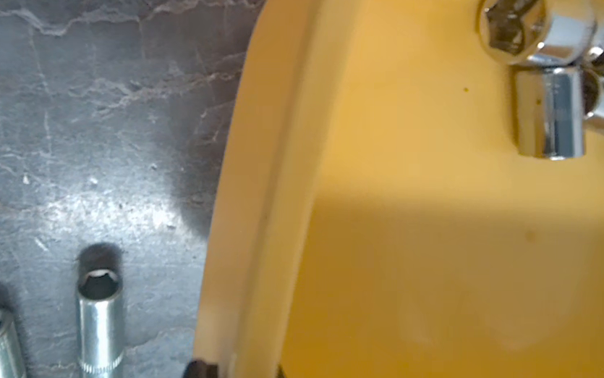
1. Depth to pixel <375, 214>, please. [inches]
6.1 in
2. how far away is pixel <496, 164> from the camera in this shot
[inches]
6.6 in
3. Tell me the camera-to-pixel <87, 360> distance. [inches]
6.2 in
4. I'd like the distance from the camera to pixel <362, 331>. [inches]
6.4 in
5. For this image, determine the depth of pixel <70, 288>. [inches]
6.2 in
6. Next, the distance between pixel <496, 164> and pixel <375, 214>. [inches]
1.7 in
